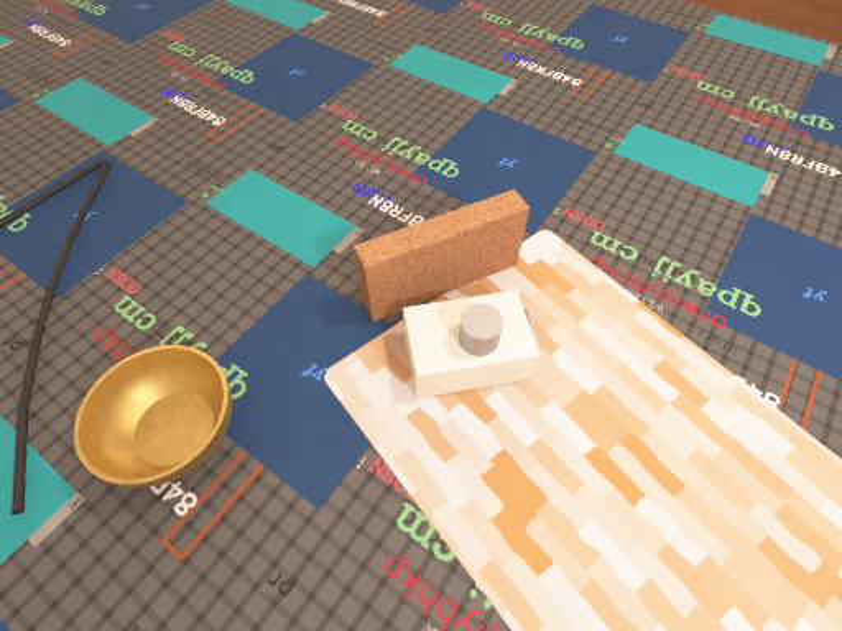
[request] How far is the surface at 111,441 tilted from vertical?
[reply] 39°.
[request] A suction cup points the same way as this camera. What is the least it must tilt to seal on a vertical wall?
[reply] 56°.
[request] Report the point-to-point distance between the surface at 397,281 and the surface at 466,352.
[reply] 0.07 m.
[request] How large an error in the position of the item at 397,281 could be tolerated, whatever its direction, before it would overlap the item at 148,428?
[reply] 0.10 m.
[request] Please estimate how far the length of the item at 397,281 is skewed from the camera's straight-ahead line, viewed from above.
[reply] 65°.
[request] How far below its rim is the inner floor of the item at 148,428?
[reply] 0.03 m.
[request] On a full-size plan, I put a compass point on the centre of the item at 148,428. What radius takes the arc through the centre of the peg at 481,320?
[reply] 0.19 m.
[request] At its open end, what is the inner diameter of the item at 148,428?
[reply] 0.08 m.
